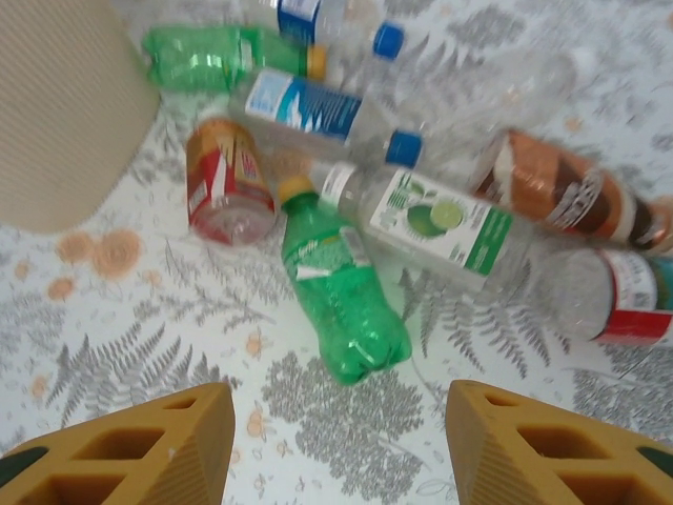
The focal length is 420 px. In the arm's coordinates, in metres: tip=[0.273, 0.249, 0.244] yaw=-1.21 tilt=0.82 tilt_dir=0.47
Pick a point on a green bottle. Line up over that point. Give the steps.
Green bottle: at (342, 295)
Going straight down, the gripper lands at: (375, 402)
Error right in the image ≈ -0.017 m
Error up in the image ≈ 0.068 m
Image right, in the arm's axes = (cos(yaw), sin(yaw)) = (cos(-1.21), sin(-1.21)) = (0.353, -0.936)
Image up, in the arm's axes = (-sin(yaw), cos(yaw)) = (0.936, 0.353)
Move = error right × image right + error up × image up = -0.017 × (0.353, -0.936) + 0.068 × (0.936, 0.353) = (0.058, 0.040) m
Target = tip + move = (0.273, 0.249) + (0.058, 0.040) = (0.331, 0.289) m
Distance to move = √(0.058² + 0.040²) = 0.070 m
Already lined up (within 0.02 m)? 0.070 ≥ 0.02, so no
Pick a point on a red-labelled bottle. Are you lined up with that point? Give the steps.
Red-labelled bottle: at (226, 180)
Going straight down, the gripper lands at: (375, 402)
Error right in the image ≈ -0.098 m
Error up in the image ≈ 0.151 m
Image right, in the arm's axes = (cos(yaw), sin(yaw)) = (cos(-1.21), sin(-1.21)) = (0.353, -0.936)
Image up, in the arm's axes = (-sin(yaw), cos(yaw)) = (0.936, 0.353)
Move = error right × image right + error up × image up = -0.098 × (0.353, -0.936) + 0.151 × (0.936, 0.353) = (0.107, 0.145) m
Target = tip + move = (0.273, 0.249) + (0.107, 0.145) = (0.380, 0.394) m
Distance to move = √(0.107² + 0.145²) = 0.180 m
Lined up (within 0.02 m)? 0.180 ≥ 0.02, so no
